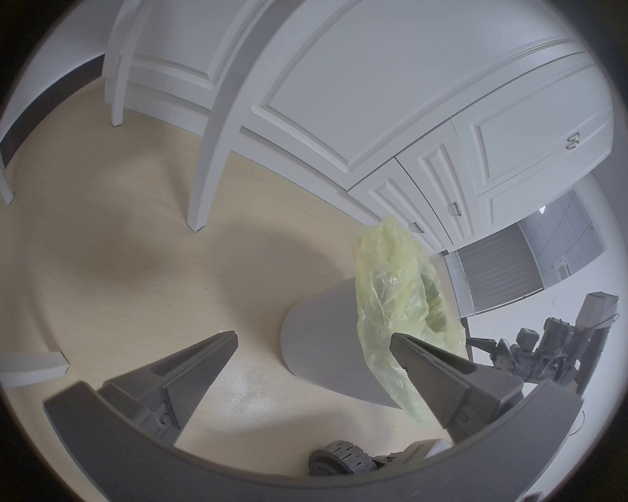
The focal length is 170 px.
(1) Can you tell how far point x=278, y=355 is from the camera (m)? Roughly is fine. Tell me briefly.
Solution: Point x=278, y=355 appears at a camera distance of 0.28 m.
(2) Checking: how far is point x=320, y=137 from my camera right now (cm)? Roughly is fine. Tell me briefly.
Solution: The range from the camera to point x=320, y=137 is 37 cm.
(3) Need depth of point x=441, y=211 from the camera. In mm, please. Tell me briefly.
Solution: Point x=441, y=211 sits 575 mm from the camera.
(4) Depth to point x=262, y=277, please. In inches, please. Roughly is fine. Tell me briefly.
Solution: The z-distance from the camera to point x=262, y=277 is 13 in.
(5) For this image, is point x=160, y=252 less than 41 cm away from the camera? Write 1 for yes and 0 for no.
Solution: 1
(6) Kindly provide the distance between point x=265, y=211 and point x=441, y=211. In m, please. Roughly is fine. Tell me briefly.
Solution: A straight line from point x=265, y=211 to point x=441, y=211 would be 0.66 m long.
